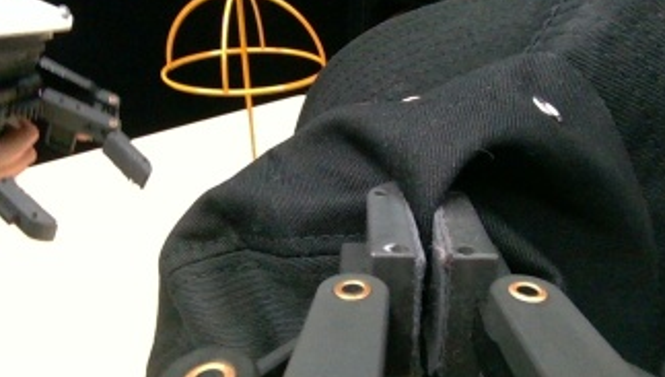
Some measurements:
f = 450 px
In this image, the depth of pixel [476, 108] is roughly 10.8 cm.
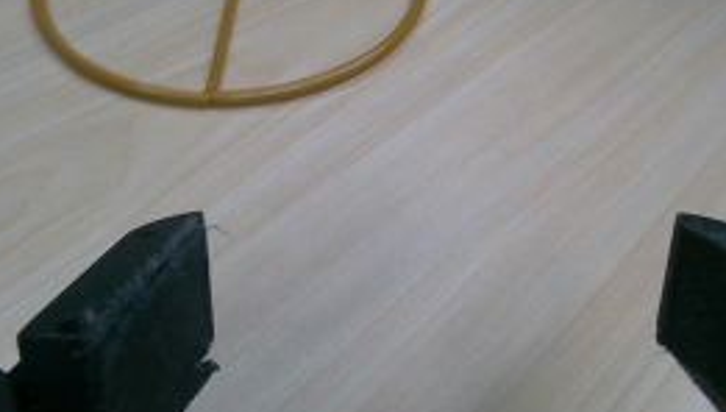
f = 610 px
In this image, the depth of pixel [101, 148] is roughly 20.0 cm.
